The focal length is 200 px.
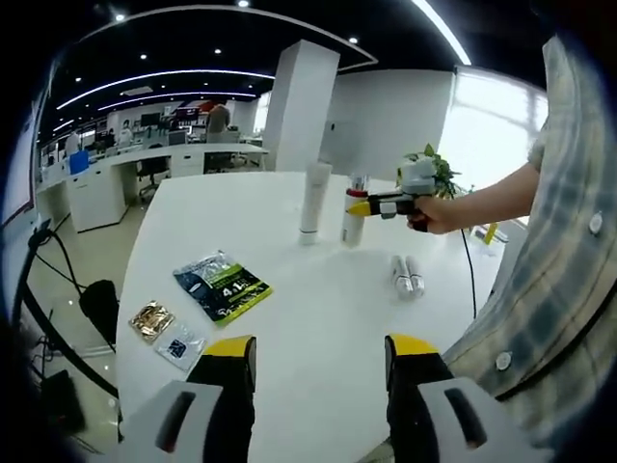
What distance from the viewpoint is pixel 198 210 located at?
1.723 ft

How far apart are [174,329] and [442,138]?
2.97 meters

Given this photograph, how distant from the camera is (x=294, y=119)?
7.999ft

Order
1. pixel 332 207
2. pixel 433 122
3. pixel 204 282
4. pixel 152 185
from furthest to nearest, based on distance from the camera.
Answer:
pixel 152 185
pixel 433 122
pixel 332 207
pixel 204 282

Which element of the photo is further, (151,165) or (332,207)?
(151,165)

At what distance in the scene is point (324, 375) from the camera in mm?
211

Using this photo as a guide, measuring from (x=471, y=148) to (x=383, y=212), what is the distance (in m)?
2.50

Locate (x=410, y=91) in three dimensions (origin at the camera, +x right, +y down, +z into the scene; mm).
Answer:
(1343, -2222, 2109)

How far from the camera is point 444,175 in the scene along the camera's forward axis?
956 mm

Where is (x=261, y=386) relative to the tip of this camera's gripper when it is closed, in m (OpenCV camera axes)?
(-0.060, 0.109, 0.059)

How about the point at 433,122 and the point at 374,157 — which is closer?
the point at 433,122

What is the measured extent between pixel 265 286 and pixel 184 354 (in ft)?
0.57

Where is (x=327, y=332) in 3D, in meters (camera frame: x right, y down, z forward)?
(0.014, 0.125, 0.271)

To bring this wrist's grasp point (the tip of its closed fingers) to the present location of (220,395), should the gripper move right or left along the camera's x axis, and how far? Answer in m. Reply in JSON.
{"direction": "left", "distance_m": 0.033}

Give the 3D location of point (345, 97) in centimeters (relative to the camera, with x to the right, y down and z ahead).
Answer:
(51.0, -267.1, 300.2)

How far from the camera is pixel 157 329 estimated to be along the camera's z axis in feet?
0.65

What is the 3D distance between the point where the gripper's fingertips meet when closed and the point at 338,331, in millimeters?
172

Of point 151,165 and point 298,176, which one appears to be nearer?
point 298,176

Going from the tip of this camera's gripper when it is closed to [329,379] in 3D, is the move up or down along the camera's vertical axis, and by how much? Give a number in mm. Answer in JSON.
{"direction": "down", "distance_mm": 112}

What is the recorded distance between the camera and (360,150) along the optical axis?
3.05 metres

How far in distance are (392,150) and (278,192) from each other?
8.204ft

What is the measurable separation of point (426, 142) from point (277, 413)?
2950 millimetres

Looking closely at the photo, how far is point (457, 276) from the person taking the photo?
47.0cm

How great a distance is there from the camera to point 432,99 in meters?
1.92

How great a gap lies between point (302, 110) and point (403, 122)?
57.14 inches

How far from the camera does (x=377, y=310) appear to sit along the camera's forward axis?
0.32 m

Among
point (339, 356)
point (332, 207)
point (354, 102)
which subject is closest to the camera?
point (339, 356)
